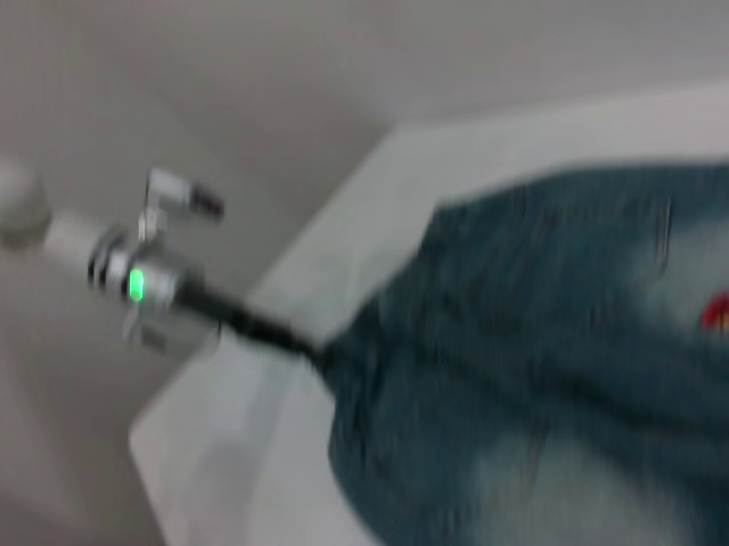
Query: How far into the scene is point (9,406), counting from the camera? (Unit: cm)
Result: 134.1cm
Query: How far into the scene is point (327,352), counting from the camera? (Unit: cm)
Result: 67.7cm
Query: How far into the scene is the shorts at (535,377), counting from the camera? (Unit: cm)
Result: 46.1cm
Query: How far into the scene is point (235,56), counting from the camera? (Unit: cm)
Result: 102.3cm
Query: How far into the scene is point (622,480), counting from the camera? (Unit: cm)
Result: 37.0cm
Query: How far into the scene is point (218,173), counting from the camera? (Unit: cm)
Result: 137.8cm
